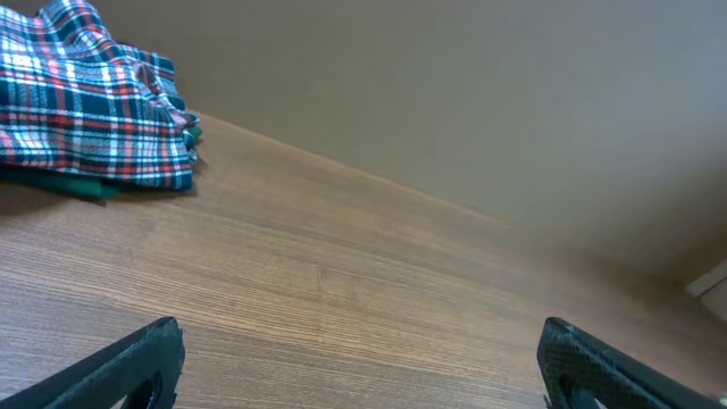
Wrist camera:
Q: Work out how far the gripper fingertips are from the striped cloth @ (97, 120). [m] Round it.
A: 0.33
